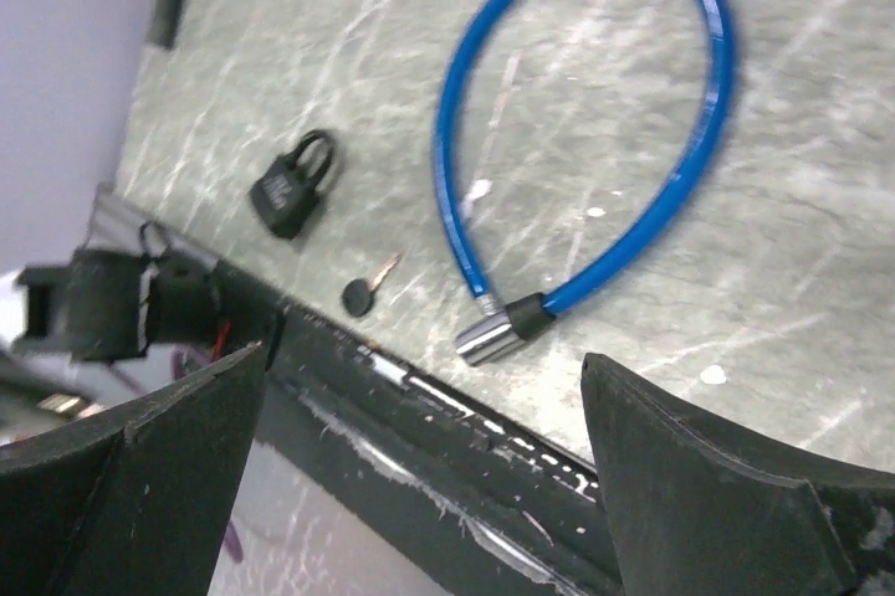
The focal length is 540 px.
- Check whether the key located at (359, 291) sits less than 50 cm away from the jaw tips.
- Yes
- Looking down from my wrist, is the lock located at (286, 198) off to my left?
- Yes
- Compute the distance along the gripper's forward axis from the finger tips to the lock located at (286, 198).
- 24.9 cm
